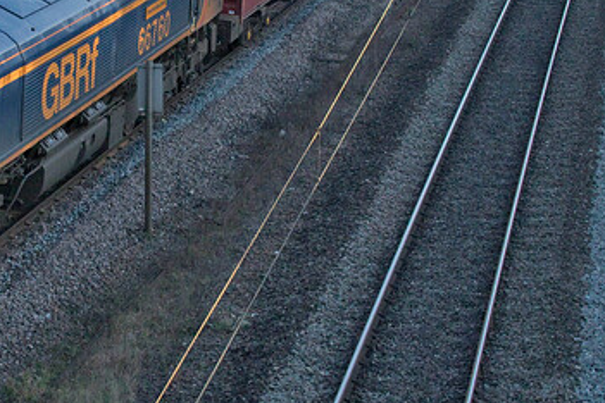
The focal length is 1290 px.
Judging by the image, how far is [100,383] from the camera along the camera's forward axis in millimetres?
13702

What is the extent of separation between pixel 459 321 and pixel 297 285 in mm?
2056

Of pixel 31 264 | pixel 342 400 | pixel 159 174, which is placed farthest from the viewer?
pixel 159 174

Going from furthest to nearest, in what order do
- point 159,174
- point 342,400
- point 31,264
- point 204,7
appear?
point 204,7
point 159,174
point 31,264
point 342,400

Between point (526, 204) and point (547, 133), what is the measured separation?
3.39 m

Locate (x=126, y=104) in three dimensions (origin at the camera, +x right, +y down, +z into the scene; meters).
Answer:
(-2.78, -1.54, 20.22)

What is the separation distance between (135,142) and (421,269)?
247 inches

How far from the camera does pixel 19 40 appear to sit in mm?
15556

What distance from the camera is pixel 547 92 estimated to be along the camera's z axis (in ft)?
79.2

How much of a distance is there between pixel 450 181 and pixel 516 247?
8.37 ft

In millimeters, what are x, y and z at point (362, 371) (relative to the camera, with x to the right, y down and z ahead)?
(626, 1806, 14146)

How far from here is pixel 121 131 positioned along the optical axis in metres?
20.3

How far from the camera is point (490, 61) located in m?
26.1

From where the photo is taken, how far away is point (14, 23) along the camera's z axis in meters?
15.8

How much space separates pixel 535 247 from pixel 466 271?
50.7 inches

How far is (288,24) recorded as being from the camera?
1122 inches

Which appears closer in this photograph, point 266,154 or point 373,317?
point 373,317

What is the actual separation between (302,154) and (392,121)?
90.2 inches

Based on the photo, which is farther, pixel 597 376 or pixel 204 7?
pixel 204 7

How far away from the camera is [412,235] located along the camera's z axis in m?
17.7

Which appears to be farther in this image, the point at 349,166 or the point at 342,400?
the point at 349,166

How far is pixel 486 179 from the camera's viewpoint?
65.1 feet

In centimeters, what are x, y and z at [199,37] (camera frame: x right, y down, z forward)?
(-193, -308, 2399)
